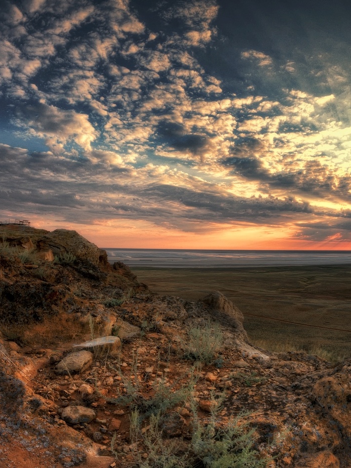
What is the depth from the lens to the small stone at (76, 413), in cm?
339.3
